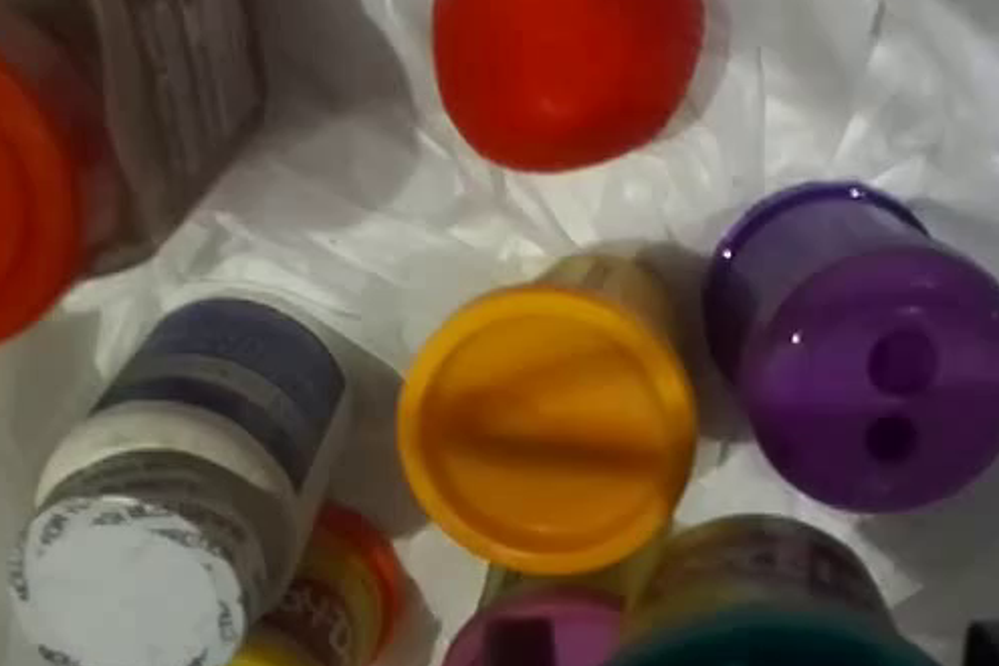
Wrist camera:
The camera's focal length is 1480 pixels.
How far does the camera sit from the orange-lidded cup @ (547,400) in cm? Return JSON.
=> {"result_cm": 24.6}
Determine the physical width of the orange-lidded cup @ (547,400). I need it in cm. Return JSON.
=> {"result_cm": 5.0}
